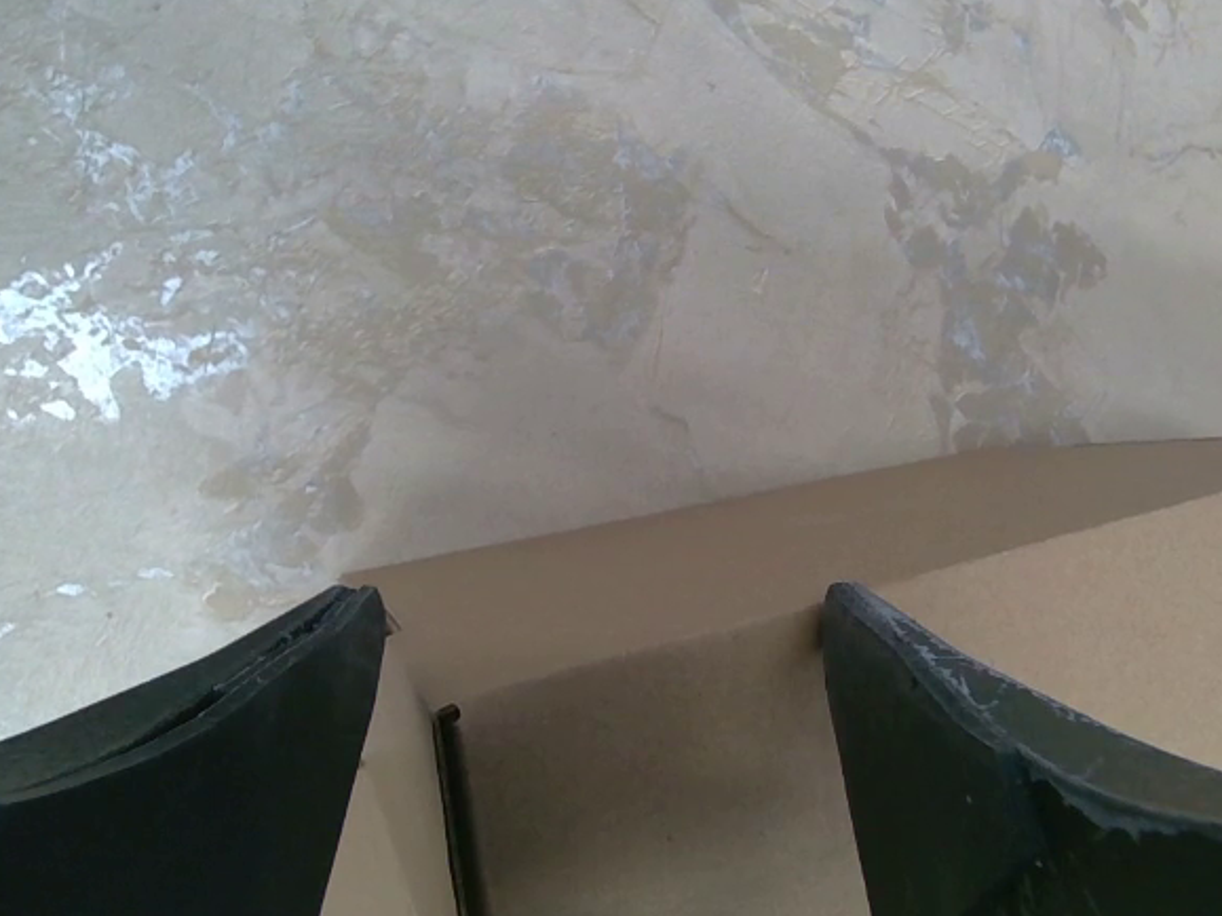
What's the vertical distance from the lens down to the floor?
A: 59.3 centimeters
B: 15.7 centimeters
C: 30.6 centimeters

C: 30.6 centimeters

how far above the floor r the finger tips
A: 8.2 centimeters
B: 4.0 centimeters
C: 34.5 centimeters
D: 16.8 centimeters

D: 16.8 centimeters

